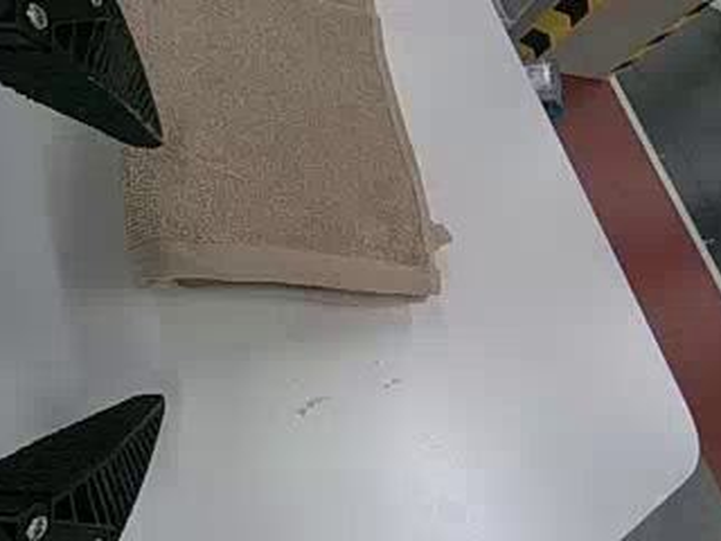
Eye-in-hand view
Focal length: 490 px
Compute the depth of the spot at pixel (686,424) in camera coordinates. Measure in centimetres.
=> 38.8
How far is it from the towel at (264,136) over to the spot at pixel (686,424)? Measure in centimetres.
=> 38.7
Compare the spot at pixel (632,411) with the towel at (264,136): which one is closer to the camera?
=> towel at (264,136)
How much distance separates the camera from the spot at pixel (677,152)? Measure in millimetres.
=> 2848
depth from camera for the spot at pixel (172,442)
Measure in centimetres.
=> 19.8
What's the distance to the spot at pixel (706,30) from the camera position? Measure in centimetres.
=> 442.3
